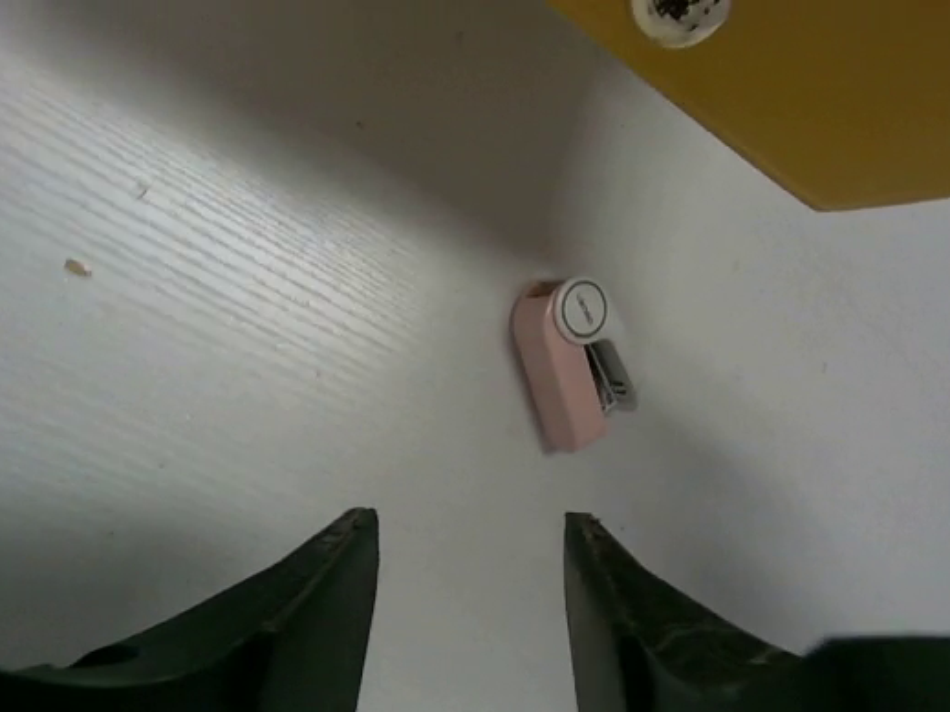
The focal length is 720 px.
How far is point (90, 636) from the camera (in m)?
0.219
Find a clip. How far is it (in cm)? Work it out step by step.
Location: (568, 330)
Opposite edges: (552, 282), (599, 436)
Span in the image = sqrt((599 - 552)^2 + (436 - 282)^2) = 161 px
Physical span: about 6.2 cm
Distance = focal length * physical span / span in the image = 720 * 6.2 / 161 = 27.7 cm
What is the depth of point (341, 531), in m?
0.130
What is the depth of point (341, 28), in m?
0.236
